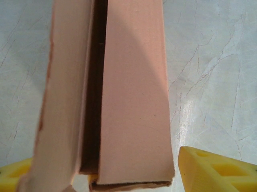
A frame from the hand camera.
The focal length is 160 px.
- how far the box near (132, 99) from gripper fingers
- ~3.7 cm
